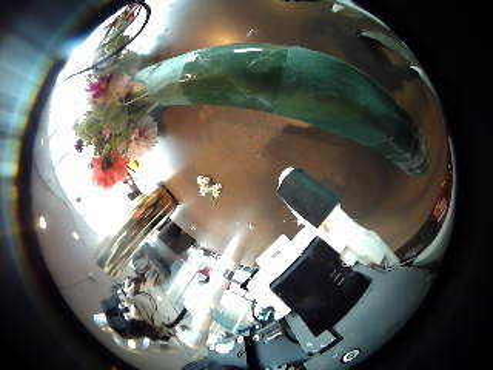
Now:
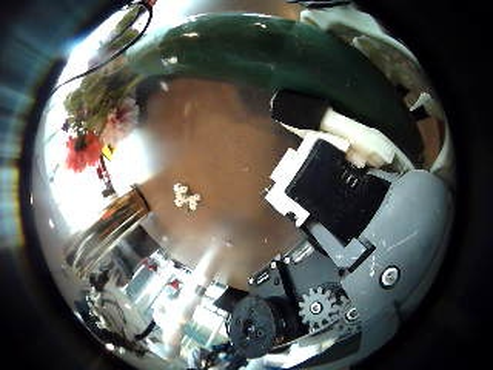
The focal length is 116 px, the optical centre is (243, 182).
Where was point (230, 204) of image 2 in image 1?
[249, 189]
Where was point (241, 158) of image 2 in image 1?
[253, 147]
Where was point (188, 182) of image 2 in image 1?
[209, 174]
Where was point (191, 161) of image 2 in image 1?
[210, 155]
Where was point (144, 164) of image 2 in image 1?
[167, 163]
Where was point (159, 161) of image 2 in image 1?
[181, 159]
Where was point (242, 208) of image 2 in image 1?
[260, 192]
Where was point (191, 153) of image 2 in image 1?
[210, 148]
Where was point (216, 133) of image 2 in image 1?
[229, 128]
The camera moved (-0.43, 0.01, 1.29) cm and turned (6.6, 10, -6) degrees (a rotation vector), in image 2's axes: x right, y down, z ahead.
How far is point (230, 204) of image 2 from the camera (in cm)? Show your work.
Same point in image 1: (249, 189)
Lens distortion: small
With the camera's turn undone = (249, 189) rotated by (-6.6, -10, 6) degrees = (227, 202)
Disparity in x = 227 − 230 = -3 px, too small to triangulate
Depth ≈ 12.1 cm
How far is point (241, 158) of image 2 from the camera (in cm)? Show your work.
Same point in image 1: (253, 147)
Lens distortion: small
With the camera's turn undone = (253, 147) rotated by (-6.6, -10, 6) degrees = (236, 161)
Disparity in x = 236 − 241 = -5 px, too small to triangulate
Depth ≈ 9.2 cm
